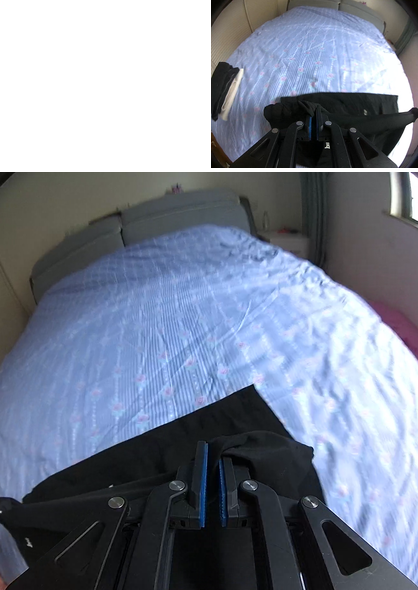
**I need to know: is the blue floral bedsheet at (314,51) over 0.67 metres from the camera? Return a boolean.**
false

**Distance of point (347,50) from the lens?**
around 0.297 metres

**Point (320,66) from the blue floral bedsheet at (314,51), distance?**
around 0.077 metres

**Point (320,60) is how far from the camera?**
around 0.260 metres

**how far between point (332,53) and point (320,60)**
around 0.068 metres

